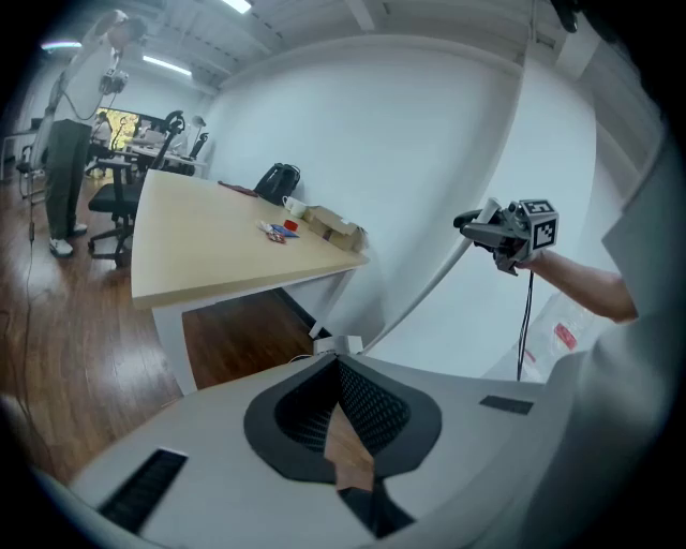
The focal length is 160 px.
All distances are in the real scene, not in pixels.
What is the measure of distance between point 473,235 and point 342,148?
3.757ft

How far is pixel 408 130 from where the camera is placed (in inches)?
31.15

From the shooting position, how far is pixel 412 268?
90.2cm

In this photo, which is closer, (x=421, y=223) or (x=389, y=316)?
(x=421, y=223)

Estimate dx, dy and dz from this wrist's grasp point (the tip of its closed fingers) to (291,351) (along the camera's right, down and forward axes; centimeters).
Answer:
(-33.8, 50.5, 90.8)

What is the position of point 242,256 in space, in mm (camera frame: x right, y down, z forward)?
(-226, -31, 346)

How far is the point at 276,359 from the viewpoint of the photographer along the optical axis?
90.4cm

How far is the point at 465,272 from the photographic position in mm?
574

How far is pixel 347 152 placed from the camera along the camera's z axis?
99.6cm

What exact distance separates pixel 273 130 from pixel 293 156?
554 mm

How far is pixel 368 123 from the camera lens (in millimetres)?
899

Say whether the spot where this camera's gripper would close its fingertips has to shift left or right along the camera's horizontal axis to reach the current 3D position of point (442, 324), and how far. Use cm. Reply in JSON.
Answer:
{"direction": "right", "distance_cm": 45.4}

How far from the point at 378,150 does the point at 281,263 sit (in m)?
0.990

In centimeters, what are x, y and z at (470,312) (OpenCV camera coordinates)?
(56.5, 18.4, 57.5)

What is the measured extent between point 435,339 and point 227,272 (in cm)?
82.4

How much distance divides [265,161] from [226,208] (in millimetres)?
1237

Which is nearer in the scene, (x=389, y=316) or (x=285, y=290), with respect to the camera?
(x=389, y=316)

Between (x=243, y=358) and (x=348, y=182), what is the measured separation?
51.02 inches

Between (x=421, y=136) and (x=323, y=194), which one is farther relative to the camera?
(x=323, y=194)

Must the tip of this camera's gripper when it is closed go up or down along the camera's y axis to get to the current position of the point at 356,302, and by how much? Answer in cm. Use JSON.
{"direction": "down", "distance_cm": 17.3}

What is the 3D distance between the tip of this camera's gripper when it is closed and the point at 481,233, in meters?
0.292

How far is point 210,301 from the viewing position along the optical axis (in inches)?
10.35

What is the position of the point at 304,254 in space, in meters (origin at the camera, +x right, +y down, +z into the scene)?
(-0.119, -0.053, 0.553)

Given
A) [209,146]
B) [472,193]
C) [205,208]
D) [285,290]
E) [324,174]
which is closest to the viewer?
[205,208]

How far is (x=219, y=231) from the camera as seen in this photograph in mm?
386

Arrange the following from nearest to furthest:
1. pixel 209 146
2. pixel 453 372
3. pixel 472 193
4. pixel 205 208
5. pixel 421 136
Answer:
pixel 205 208, pixel 453 372, pixel 472 193, pixel 421 136, pixel 209 146

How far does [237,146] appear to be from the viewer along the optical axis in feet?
5.422
